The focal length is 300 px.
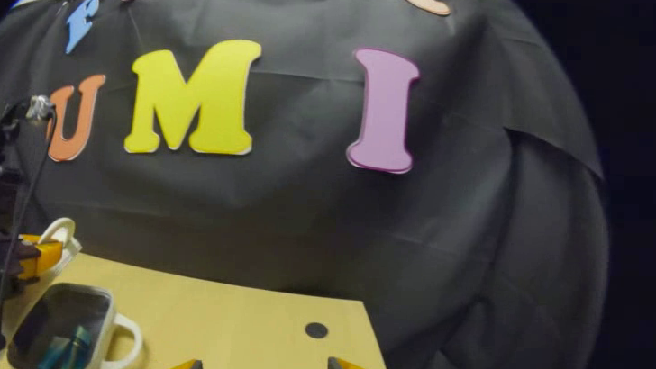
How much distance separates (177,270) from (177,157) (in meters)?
0.364

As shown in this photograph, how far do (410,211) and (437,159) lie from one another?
18.0 centimetres

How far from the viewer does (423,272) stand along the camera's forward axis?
0.811 meters

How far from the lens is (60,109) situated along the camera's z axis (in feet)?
2.133

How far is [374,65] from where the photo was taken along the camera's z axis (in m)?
0.710

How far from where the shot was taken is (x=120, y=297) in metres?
0.536

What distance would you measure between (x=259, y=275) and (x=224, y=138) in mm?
426

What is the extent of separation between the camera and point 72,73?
2.177 feet

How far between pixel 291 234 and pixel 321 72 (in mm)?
478

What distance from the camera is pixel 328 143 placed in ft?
2.351

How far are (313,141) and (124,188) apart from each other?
52.6cm

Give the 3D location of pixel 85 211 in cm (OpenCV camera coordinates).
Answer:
(-71.7, 3.6, 67.7)

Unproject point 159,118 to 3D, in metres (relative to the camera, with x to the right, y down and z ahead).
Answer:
(-0.420, -0.230, 0.686)

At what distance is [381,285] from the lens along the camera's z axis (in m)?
0.799

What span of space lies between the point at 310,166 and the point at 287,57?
0.328 metres

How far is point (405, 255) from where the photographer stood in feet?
2.604

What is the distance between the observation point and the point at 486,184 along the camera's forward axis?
81.3 cm

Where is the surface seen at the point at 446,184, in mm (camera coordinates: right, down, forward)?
(330, -22, 789)
